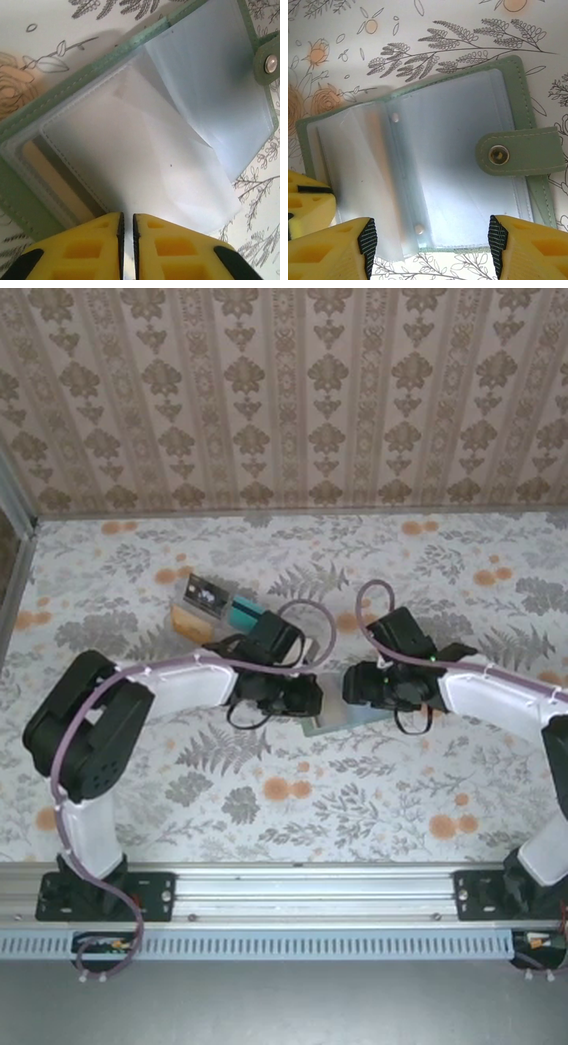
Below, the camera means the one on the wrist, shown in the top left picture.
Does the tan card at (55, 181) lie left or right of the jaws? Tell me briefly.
To bring the tool in line with the tan card at (55, 181), nudge it left.
